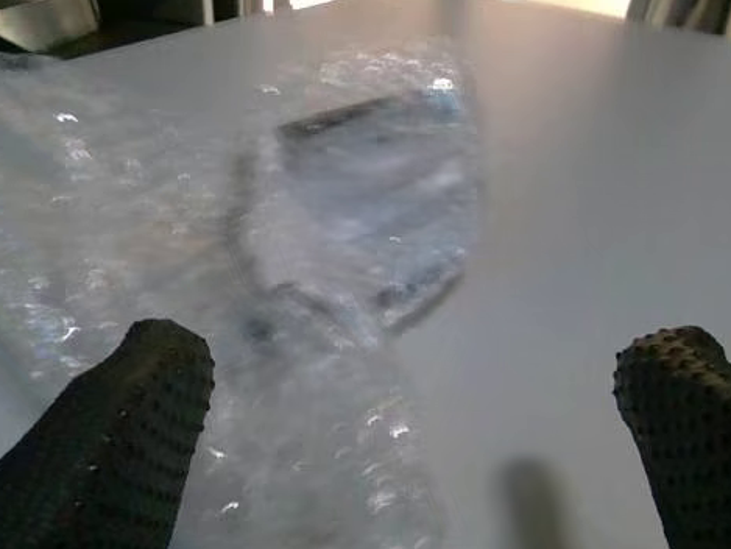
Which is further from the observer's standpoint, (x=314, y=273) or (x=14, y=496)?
(x=314, y=273)

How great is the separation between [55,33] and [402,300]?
94.3cm

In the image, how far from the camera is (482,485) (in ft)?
0.438

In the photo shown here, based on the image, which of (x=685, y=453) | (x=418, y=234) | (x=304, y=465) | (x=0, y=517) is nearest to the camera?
(x=0, y=517)

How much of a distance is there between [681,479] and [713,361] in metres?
0.016

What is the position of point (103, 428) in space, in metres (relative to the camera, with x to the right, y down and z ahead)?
(-0.028, 0.017, 0.067)

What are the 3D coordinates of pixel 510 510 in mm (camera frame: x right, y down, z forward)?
(31, 50, 130)

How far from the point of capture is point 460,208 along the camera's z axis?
0.186 m

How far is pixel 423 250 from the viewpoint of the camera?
17.9 centimetres

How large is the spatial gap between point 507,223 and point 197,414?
6.47 inches

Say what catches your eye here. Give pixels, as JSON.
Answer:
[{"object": "wrap", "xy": [268, 292]}]

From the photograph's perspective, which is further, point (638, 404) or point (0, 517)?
point (638, 404)

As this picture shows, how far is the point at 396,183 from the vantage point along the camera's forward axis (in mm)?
167

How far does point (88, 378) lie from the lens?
0.078 m

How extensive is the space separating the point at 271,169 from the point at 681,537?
112 millimetres

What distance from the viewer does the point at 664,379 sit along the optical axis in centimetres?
8.6

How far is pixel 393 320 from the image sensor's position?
177mm

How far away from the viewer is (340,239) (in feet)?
0.521
